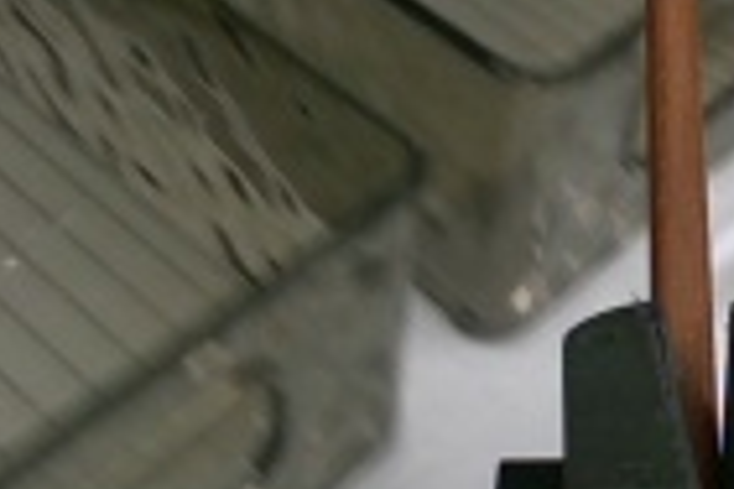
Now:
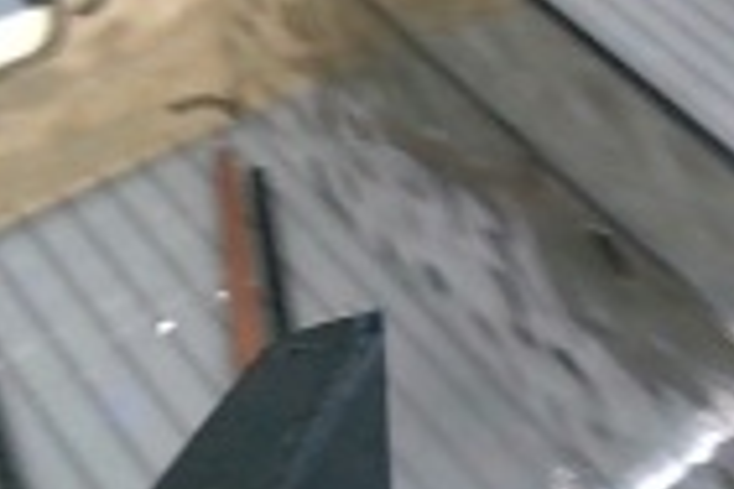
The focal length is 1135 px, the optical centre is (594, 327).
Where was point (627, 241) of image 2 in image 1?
out of view
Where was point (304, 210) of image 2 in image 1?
out of view
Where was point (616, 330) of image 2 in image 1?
out of view
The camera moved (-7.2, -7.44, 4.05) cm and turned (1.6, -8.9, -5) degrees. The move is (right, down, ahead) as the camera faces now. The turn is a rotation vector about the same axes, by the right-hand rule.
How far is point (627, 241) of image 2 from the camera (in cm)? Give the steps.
In image 1: out of view, so can't triangulate
Estimated depth ~ 18.0 cm
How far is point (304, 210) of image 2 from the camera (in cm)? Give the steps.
In image 1: out of view, so can't triangulate
Estimated depth ~ 27.0 cm
